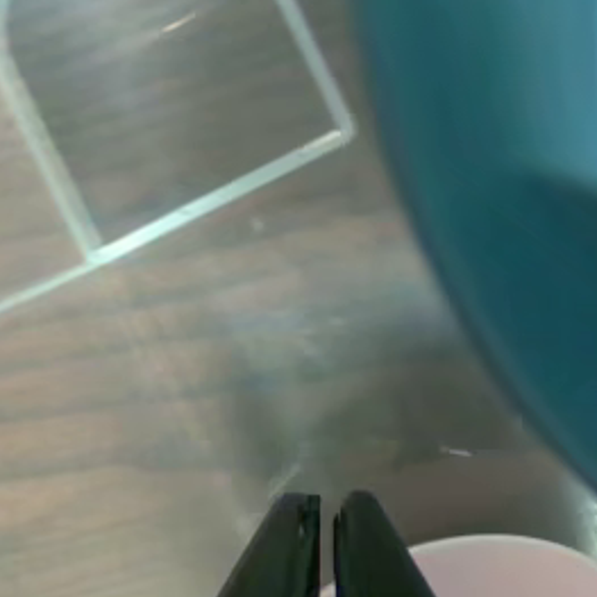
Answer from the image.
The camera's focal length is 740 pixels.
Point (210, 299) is 0.0 cm above the table.
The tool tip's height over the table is 8.2 cm.
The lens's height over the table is 17.2 cm.
